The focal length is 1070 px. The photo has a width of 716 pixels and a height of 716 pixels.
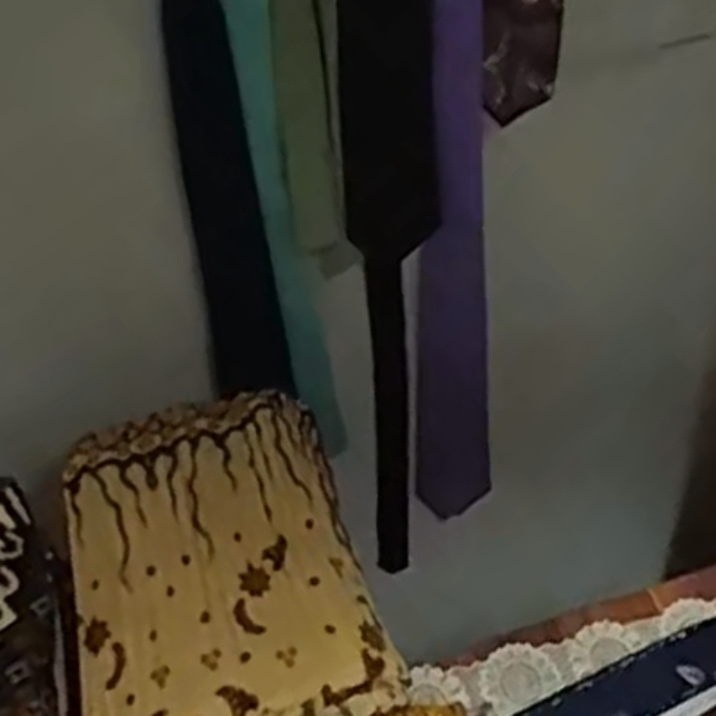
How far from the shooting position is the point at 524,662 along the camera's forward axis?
3.136 ft

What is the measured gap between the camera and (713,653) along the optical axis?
939 mm

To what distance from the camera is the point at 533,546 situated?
4.047 ft

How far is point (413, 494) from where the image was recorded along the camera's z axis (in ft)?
4.080

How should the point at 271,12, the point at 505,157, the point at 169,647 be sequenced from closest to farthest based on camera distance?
the point at 169,647 → the point at 271,12 → the point at 505,157

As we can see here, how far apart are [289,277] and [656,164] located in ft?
1.109

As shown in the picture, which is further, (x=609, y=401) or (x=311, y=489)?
(x=609, y=401)

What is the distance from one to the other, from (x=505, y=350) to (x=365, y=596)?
38.0 cm

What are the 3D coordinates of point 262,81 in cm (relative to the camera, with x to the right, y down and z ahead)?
(-7.5, -22.0, 84.0)

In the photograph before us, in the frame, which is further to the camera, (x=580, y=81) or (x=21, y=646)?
(x=580, y=81)

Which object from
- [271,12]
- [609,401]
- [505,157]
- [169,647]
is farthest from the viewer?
[609,401]

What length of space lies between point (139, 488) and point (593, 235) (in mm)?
461

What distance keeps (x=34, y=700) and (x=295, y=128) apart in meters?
0.445

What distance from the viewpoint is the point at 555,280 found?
3.300 ft

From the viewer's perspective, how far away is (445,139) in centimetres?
86.2

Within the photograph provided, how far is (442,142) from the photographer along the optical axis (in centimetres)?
86.5

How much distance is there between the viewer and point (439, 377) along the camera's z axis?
1107 millimetres

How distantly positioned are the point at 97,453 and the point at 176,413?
0.063 metres

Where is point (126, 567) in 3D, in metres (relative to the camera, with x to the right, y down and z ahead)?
(-0.154, 0.138, 0.753)

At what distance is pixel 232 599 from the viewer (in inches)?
29.10

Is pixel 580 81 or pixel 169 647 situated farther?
pixel 580 81

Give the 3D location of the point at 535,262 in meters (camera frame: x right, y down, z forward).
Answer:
(0.166, -0.089, 0.989)

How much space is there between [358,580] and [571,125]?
412 mm
